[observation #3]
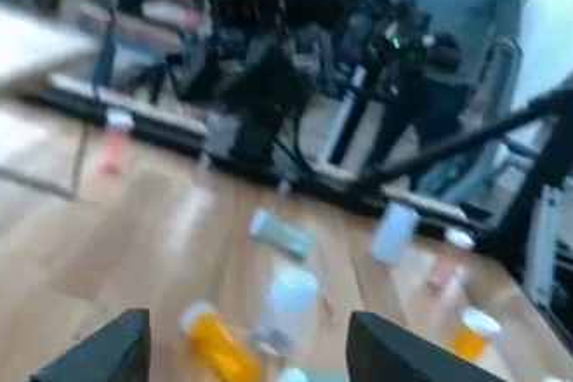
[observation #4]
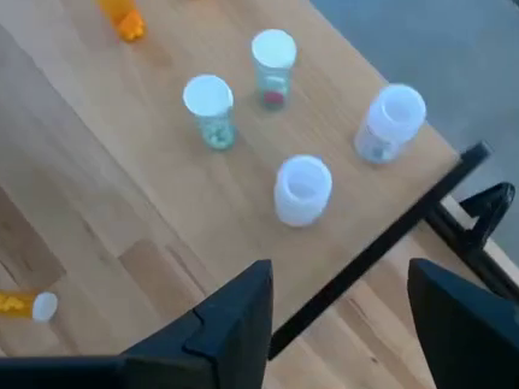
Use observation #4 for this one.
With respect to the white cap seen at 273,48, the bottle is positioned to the left in the frame.
